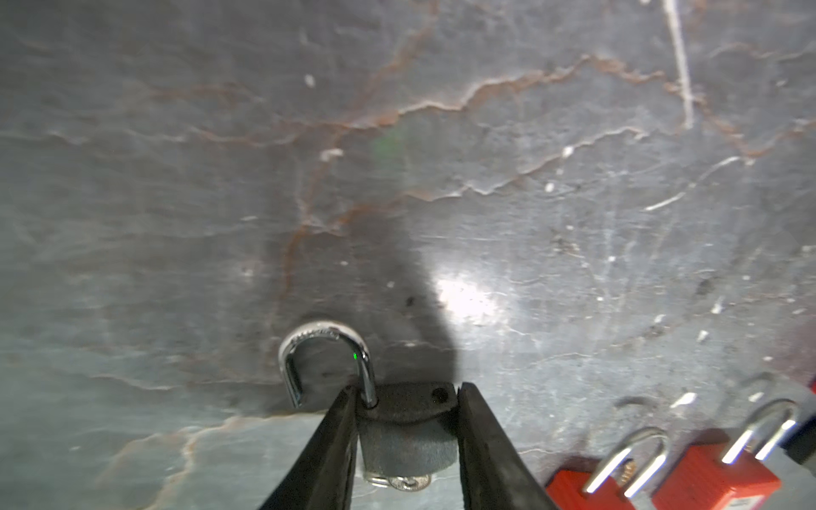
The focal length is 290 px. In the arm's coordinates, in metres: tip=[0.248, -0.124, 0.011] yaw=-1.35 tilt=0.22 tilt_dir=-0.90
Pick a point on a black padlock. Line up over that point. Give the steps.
Black padlock: pixel (409, 437)
Where the gripper would land: (404, 407)
Error right in the image ≈ 0.000 m
Error up in the image ≈ -0.001 m
Image right, in the arm's axes = (cos(yaw), sin(yaw)) = (cos(-1.35), sin(-1.35)) = (0.219, -0.976)
Image up, in the arm's axes = (-sin(yaw), cos(yaw)) = (0.976, 0.219)
Move = error right * image right + error up * image up = 0.000 * (0.219, -0.976) + (-0.001) * (0.976, 0.219) = (-0.001, 0.000) m
New position = tip + move = (0.248, -0.124) + (-0.001, 0.000) = (0.247, -0.124) m
Distance to move = sqrt((-0.001)^2 + 0.000^2) = 0.001 m
Lined up before moving (within 0.02 m)? 0.001 < 0.02, so yes
